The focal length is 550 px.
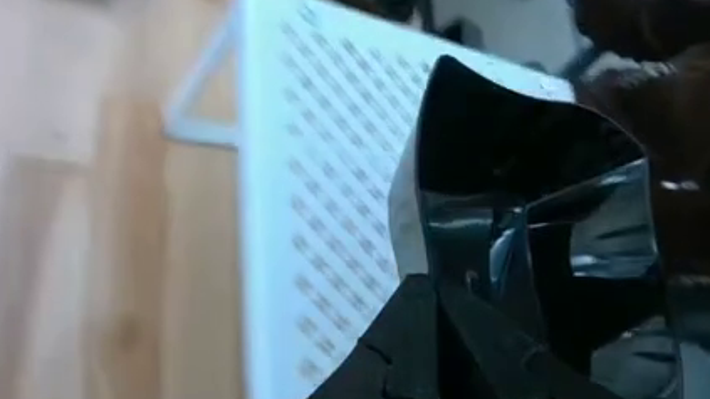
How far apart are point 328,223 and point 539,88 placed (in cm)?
18.9

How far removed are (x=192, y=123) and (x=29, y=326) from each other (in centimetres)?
15.4

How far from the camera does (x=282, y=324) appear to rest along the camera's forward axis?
0.203 meters

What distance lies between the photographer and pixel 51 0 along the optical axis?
0.344 meters

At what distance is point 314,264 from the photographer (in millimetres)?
217

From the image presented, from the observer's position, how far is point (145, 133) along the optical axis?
13.88 inches

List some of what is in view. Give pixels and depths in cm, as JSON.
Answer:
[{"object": "plate", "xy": [531, 212], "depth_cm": 14.1}]

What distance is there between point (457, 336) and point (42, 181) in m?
0.301

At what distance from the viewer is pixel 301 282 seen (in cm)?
21.2

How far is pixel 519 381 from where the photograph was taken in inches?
2.54

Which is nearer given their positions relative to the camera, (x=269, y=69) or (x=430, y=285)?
(x=430, y=285)

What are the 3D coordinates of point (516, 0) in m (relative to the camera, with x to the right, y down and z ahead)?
(0.625, -0.768, 2.069)

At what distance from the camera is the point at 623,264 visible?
0.434ft

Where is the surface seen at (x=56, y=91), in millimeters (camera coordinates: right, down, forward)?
(-175, -64, 331)

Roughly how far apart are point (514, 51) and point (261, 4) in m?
1.900

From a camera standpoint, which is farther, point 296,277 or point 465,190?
point 296,277

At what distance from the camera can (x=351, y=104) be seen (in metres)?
0.249

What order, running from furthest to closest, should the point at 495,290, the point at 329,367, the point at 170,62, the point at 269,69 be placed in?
the point at 170,62 → the point at 269,69 → the point at 329,367 → the point at 495,290
